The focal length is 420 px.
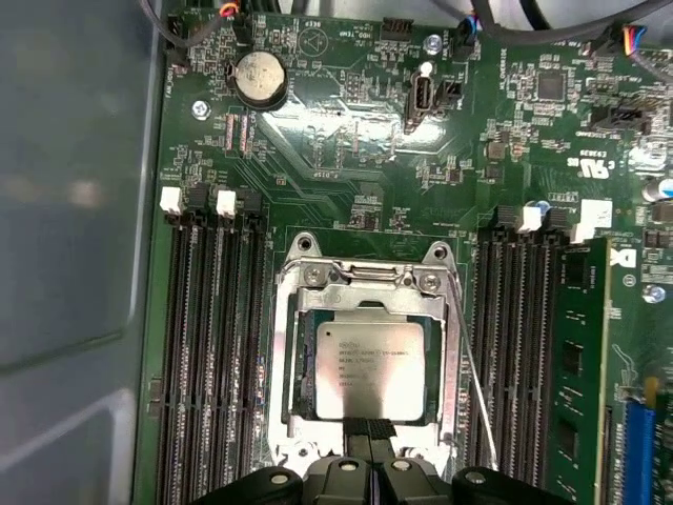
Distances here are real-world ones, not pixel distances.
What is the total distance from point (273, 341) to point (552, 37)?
16.8 cm

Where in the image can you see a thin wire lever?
[483,408]

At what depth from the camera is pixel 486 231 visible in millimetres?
169

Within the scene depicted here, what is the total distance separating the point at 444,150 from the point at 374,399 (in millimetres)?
105

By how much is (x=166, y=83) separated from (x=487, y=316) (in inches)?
6.42

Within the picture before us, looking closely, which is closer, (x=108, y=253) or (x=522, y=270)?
(x=108, y=253)

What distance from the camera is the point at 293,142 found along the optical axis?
0.172 metres

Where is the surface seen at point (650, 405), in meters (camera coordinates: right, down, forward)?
(0.126, 0.059, 0.165)

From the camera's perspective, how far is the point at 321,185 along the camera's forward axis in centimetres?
17.2

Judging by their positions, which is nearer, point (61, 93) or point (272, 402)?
point (61, 93)

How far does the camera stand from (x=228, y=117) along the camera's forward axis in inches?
6.74

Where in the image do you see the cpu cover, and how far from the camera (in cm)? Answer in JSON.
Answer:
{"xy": [368, 301], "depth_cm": 16.5}

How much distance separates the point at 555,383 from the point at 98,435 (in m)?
0.174

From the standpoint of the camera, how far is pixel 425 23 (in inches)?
7.23

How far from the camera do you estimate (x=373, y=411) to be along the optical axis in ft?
0.531

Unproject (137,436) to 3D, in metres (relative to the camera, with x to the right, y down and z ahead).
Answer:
(-0.080, 0.072, 0.168)

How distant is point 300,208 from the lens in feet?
0.562

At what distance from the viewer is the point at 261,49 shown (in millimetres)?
172

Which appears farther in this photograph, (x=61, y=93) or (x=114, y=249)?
(x=114, y=249)
